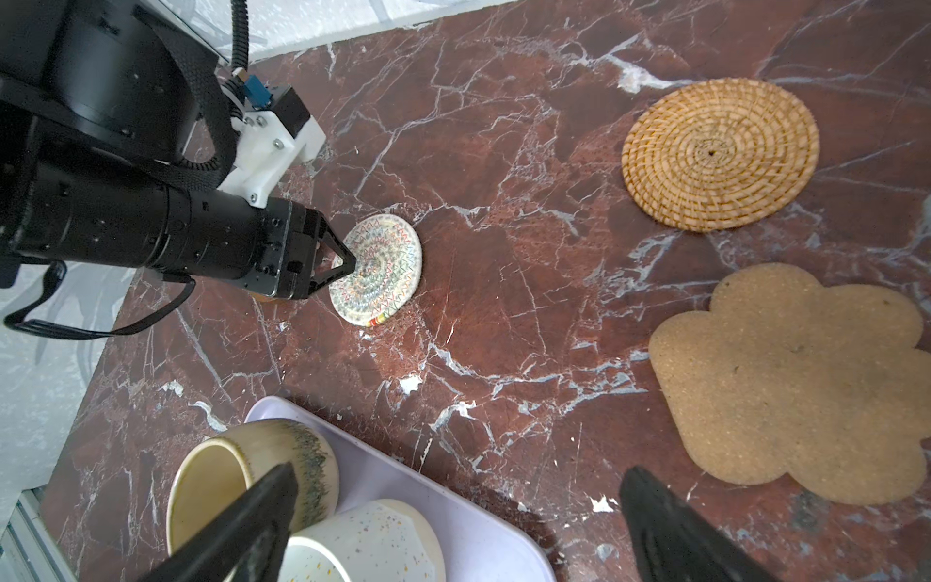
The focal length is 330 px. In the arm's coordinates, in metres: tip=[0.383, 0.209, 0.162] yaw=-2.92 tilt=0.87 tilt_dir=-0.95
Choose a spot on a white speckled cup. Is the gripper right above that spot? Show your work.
White speckled cup: at (376, 542)
Where the gripper would land: (543, 437)
Gap right in the picture ≈ -0.085 m
Gap up in the picture ≈ -0.049 m
Picture right, in the arm's axes = (cos(yaw), sin(yaw)) = (cos(-2.92), sin(-2.92)) = (-0.976, -0.220)
Picture up, in the arm's axes = (-sin(yaw), cos(yaw)) = (0.220, -0.976)
Move = gap right × picture right + gap up × picture up = -0.085 × (-0.976, -0.220) + (-0.049) × (0.220, -0.976) = (0.072, 0.067) m
New position = tip + move = (0.383, 0.209) + (0.072, 0.067) = (0.455, 0.276) m
Distance to move = √(0.072² + 0.067²) = 0.098 m
Lined up (within 0.02 m)? 0.098 ≥ 0.02, so no
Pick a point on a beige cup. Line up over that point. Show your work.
Beige cup: at (224, 465)
Where the gripper would land: (543, 437)
Gap right in the picture ≈ -0.226 m
Gap up in the picture ≈ -0.019 m
Picture right, in the arm's axes = (cos(yaw), sin(yaw)) = (cos(-2.92), sin(-2.92)) = (-0.976, -0.220)
Picture up, in the arm's axes = (-sin(yaw), cos(yaw)) = (0.220, -0.976)
Move = gap right × picture right + gap up × picture up = -0.226 × (-0.976, -0.220) + (-0.019) × (0.220, -0.976) = (0.216, 0.068) m
New position = tip + move = (0.383, 0.209) + (0.216, 0.068) = (0.599, 0.277) m
Distance to move = √(0.216² + 0.068²) = 0.226 m
Lined up before moving (within 0.02 m)? 0.226 ≥ 0.02, so no
